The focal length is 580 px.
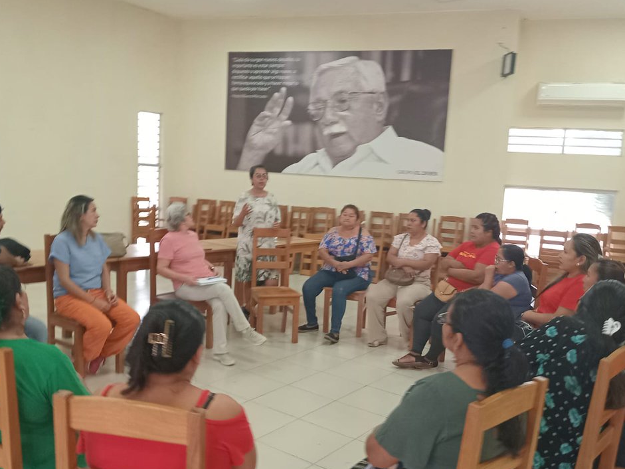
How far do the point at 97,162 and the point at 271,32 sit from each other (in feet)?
10.6

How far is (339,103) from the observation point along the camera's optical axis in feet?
27.6

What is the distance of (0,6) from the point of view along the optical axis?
6.92 m

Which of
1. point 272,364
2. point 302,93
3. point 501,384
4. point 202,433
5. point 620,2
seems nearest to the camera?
point 202,433

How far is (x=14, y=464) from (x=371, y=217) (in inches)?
282

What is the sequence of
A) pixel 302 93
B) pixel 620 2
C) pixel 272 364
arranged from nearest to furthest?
pixel 272 364 → pixel 620 2 → pixel 302 93

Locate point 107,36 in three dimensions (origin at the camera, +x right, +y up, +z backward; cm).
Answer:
(-290, 280, -822)

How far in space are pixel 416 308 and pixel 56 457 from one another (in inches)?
135

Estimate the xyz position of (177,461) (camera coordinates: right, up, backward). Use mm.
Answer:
(-299, -500, -1248)

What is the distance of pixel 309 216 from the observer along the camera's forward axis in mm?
8483

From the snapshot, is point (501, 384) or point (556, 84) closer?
point (501, 384)

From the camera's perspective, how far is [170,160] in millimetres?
9552

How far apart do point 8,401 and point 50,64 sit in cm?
717

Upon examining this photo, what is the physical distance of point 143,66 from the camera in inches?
349

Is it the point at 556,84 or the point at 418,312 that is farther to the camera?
the point at 556,84

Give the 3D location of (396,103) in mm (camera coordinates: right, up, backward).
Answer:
(1168, 1820, -8143)

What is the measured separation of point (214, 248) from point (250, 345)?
0.99 meters

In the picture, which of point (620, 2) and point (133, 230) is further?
point (133, 230)

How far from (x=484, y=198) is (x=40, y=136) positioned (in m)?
5.94

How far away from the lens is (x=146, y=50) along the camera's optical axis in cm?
885

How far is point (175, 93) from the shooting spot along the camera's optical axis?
9.51 metres

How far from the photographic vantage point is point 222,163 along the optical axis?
30.6 ft

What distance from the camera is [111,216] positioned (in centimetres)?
862
